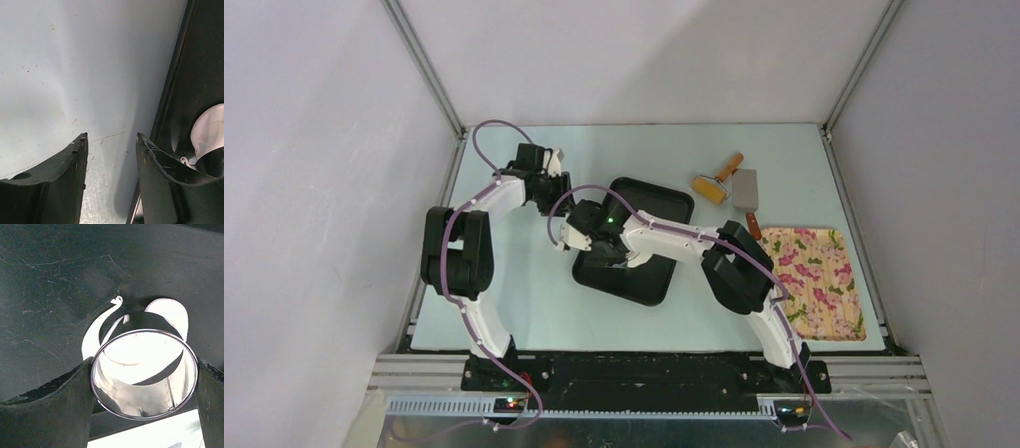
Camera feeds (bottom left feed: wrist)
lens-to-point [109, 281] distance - 6 in
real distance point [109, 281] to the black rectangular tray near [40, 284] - 2 in
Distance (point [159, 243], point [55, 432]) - 5 in
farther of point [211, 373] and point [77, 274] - point [77, 274]
